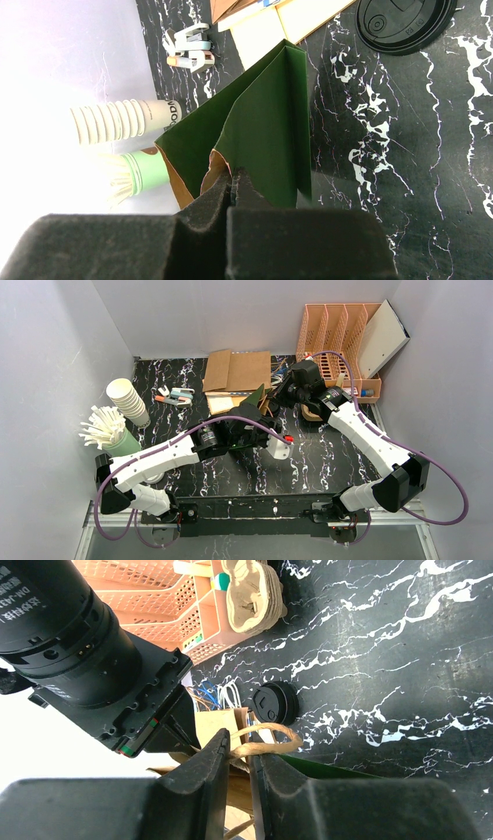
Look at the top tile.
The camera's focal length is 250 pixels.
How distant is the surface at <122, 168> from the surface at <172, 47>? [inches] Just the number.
12.0
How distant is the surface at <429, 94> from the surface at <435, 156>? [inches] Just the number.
2.8
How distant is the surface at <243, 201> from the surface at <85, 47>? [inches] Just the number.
29.8
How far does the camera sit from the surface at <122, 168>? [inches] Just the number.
23.0
